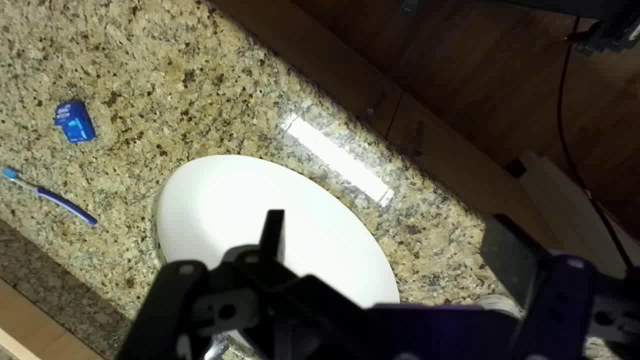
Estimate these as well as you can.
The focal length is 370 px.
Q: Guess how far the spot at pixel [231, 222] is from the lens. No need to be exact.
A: Around 55 cm
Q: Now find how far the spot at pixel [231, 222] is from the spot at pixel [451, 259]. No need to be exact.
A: Around 31 cm
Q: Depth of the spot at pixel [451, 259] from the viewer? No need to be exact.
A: Around 47 cm
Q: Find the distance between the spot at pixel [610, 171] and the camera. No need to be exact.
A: Around 111 cm
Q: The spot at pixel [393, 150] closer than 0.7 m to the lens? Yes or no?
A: Yes
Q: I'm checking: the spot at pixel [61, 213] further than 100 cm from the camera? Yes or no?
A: No
